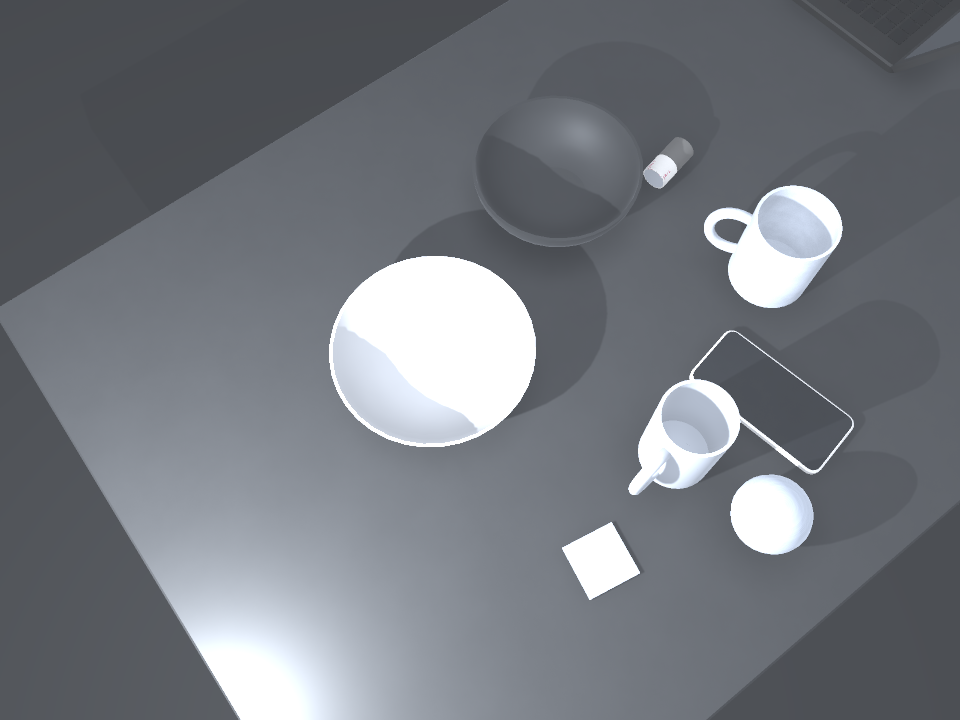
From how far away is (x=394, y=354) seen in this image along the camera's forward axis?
33.35 inches

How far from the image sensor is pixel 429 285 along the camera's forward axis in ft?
2.773

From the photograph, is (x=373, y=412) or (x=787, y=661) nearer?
(x=373, y=412)

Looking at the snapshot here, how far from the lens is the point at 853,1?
986 millimetres

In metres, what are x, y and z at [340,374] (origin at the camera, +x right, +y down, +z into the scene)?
(-0.124, 0.013, 0.795)

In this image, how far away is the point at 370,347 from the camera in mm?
837

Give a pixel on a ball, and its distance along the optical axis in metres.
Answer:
(771,514), 0.726 metres

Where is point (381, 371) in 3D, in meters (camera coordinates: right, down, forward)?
(-0.092, 0.011, 0.838)

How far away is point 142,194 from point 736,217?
1.376m

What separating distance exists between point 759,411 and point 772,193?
0.197 m

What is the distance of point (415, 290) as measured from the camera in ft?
2.775

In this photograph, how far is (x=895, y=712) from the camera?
1436 mm

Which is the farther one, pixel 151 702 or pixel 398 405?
pixel 151 702

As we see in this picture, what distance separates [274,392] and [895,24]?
0.769 m

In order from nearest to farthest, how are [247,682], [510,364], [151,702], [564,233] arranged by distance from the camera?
[247,682] < [510,364] < [564,233] < [151,702]

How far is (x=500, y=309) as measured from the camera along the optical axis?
831mm

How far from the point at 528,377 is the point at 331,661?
292 mm

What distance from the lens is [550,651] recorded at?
75.1 cm

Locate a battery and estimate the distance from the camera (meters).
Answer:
(668, 162), 0.898 meters
